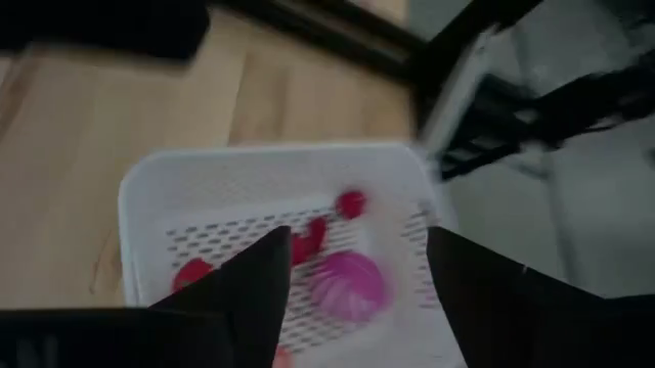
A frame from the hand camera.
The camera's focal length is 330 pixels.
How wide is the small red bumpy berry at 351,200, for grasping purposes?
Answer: 24 mm
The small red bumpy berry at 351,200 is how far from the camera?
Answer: 269 mm
